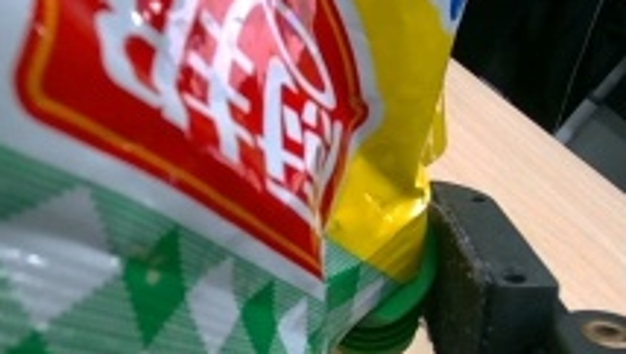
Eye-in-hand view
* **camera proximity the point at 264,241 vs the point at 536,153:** The point at 264,241
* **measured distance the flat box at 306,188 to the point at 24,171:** Not in view
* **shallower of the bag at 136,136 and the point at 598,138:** The bag at 136,136
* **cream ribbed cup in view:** 0
